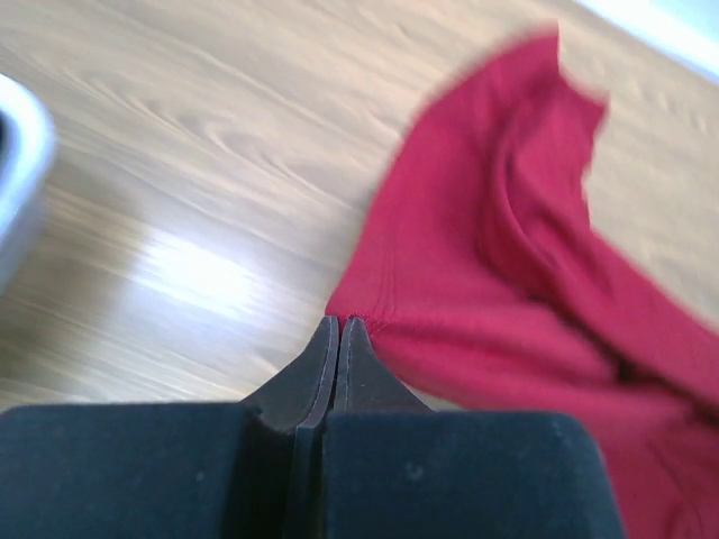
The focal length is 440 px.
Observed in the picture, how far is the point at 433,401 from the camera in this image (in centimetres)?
34.1

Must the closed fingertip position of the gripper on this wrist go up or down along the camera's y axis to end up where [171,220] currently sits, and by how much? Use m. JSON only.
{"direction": "up", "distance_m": 0.059}

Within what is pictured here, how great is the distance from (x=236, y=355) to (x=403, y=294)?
0.13 metres

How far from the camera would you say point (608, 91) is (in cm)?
44.7

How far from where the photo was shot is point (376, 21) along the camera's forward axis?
40.0 cm

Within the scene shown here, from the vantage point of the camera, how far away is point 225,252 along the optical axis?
13.16 inches

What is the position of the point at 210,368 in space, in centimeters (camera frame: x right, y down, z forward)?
(-11.0, 6.8, 31.7)

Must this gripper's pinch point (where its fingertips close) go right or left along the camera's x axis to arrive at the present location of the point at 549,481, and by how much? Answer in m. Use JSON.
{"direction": "right", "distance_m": 0.019}

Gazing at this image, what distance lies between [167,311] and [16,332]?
97 millimetres

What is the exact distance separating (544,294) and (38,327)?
37.9 centimetres

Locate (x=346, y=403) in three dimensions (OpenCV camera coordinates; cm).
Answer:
(-0.3, 2.3, 7.9)

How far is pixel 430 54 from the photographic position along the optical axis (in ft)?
1.33

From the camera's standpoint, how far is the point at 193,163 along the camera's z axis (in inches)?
13.39

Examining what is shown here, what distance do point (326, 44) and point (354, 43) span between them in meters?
0.03

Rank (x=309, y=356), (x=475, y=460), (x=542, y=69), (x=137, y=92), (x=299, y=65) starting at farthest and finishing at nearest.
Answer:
(x=542, y=69) > (x=299, y=65) > (x=137, y=92) > (x=309, y=356) > (x=475, y=460)

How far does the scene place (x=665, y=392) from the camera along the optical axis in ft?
1.21

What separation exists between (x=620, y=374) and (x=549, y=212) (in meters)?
0.15

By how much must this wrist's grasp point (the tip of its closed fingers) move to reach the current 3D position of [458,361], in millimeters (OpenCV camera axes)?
(81, 48, 189)

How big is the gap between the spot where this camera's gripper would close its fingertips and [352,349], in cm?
3.8

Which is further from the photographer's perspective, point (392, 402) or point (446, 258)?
point (446, 258)

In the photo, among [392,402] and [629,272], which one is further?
[629,272]

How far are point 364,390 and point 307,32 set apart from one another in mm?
381

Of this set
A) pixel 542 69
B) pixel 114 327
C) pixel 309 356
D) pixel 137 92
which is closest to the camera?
pixel 309 356

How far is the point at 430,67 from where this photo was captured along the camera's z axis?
1.325 ft

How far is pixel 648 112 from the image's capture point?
45.5 centimetres

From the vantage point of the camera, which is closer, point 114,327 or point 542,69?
point 114,327

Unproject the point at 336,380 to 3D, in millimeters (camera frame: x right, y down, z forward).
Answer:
(-5, 22, 92)
